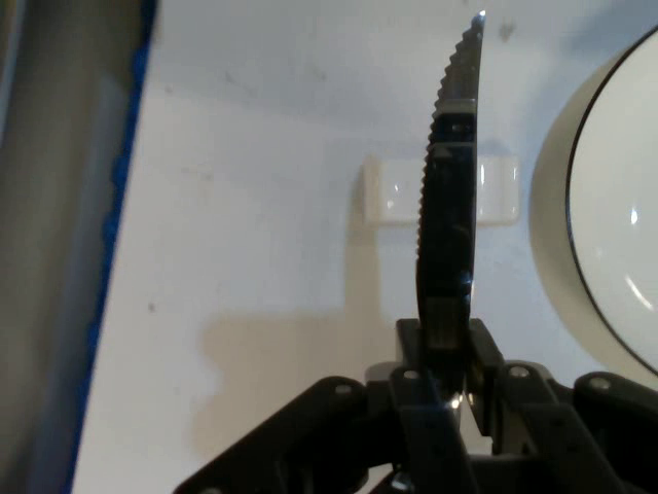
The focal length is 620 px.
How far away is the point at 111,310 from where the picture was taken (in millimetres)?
344

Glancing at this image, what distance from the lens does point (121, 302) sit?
13.50 inches

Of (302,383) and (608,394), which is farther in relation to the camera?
(302,383)

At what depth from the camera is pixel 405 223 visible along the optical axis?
311mm

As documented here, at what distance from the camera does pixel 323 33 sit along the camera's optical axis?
0.328 meters

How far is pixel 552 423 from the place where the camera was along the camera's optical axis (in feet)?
0.352

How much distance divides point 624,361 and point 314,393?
226 mm

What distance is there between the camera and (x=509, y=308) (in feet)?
1.019

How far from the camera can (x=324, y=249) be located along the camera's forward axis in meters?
0.326

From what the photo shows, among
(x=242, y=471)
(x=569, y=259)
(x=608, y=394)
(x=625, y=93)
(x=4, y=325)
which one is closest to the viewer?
(x=242, y=471)

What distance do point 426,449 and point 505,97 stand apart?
247 mm

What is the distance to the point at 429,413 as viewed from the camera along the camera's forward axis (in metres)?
0.114

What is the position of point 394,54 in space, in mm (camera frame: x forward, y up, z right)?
(321, 99, 33)

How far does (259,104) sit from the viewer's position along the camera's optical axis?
13.09 inches

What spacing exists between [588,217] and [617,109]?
0.050 metres

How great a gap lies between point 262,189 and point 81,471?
0.184 meters

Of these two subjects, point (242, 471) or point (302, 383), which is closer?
point (242, 471)

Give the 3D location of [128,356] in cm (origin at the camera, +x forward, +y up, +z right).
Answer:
(34.2, -6.0, -11.0)

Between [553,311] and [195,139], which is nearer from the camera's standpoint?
[553,311]

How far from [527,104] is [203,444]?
24.3 cm

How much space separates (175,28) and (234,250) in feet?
0.412

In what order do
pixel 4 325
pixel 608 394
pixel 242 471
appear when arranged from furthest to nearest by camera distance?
pixel 4 325, pixel 608 394, pixel 242 471

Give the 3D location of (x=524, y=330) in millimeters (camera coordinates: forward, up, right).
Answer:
(309, -42, 97)
